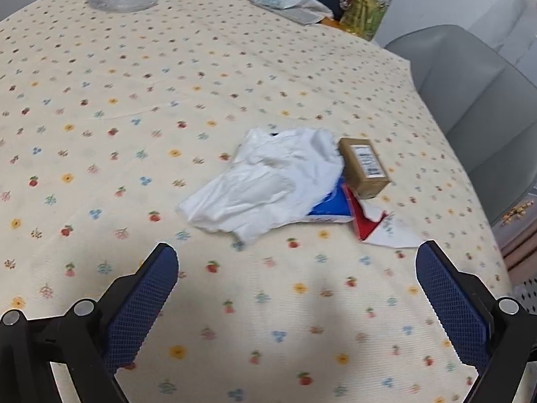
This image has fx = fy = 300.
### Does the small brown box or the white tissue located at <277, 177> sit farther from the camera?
the small brown box

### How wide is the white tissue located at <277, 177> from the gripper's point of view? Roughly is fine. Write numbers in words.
six centimetres

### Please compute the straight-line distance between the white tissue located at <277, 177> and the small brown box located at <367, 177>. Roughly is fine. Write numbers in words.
nine centimetres

